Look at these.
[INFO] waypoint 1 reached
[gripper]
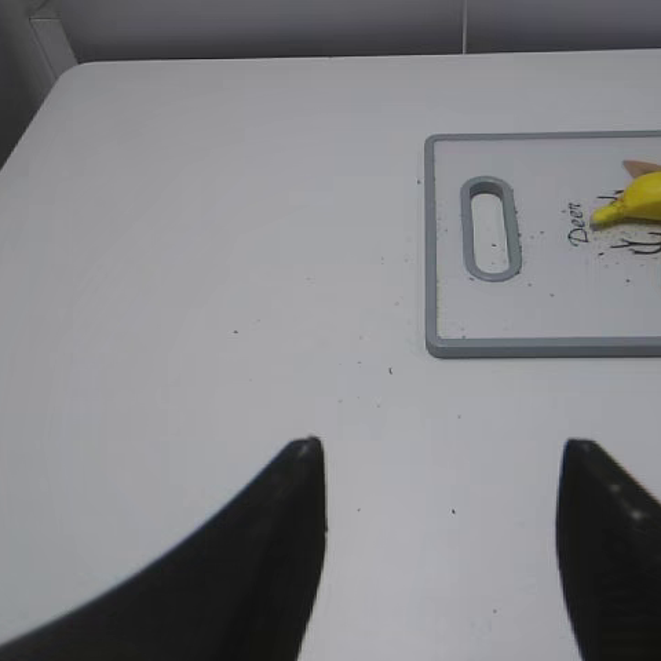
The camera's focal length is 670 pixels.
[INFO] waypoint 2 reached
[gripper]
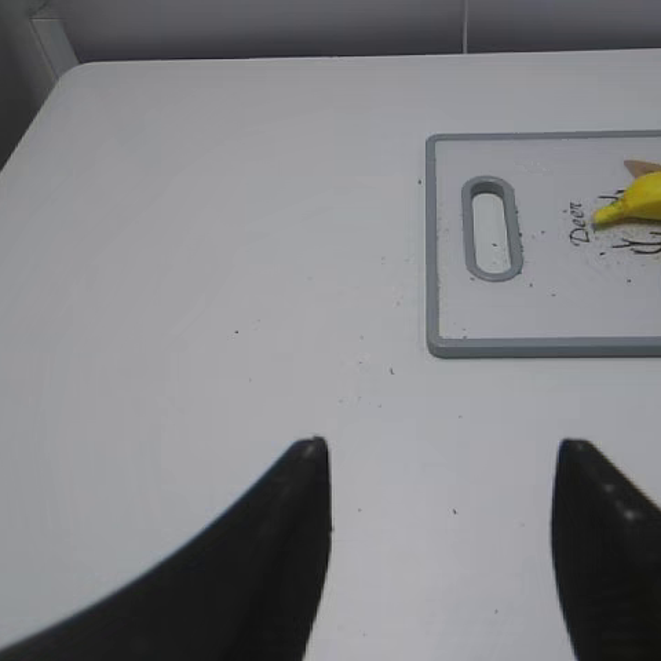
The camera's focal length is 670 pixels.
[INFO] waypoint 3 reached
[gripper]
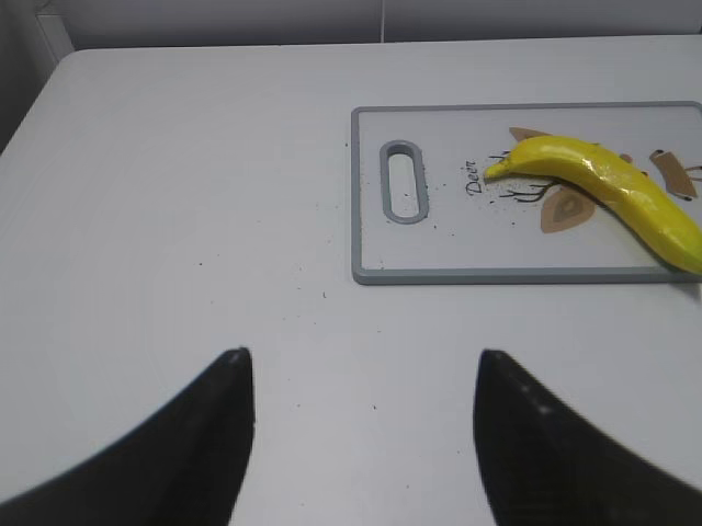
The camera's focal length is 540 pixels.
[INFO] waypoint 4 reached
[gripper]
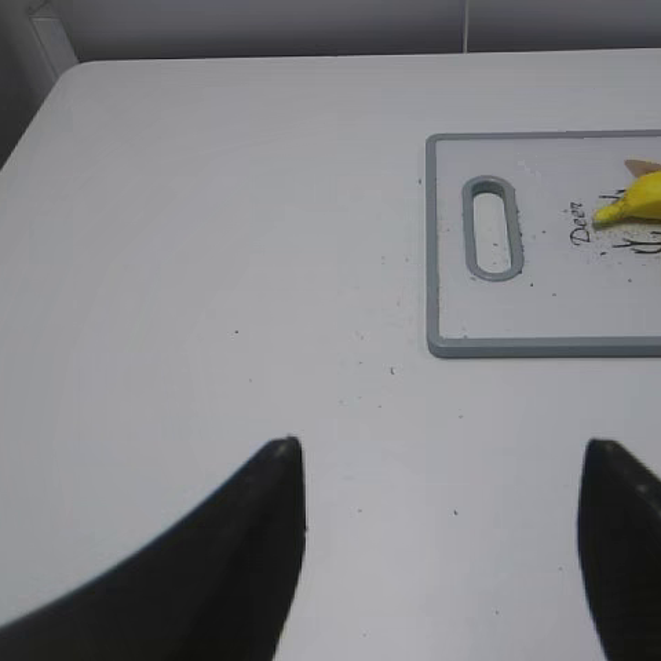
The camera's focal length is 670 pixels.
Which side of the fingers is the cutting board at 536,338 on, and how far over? Probably 6.4 centimetres right.
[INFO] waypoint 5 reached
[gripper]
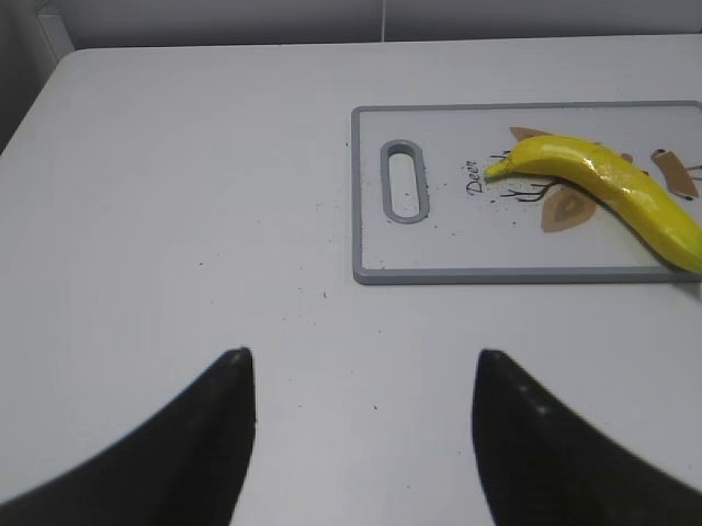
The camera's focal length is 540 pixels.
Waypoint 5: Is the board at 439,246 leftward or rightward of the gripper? The board at 439,246? right.
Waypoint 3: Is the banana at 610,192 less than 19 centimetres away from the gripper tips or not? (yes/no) no
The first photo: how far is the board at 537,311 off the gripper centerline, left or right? Something like 6.7 centimetres right.
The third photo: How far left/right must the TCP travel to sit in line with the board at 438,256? Estimate: 6.4 centimetres right.
